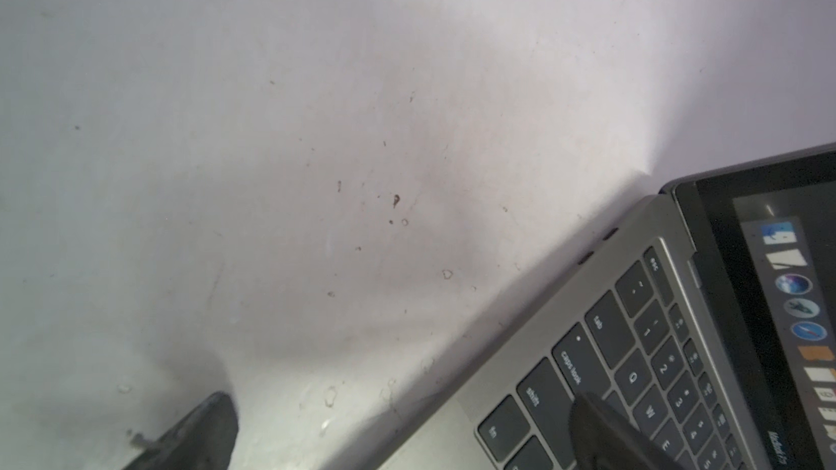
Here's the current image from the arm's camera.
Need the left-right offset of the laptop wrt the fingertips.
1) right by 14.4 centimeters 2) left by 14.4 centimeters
1
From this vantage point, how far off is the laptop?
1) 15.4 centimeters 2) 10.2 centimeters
1
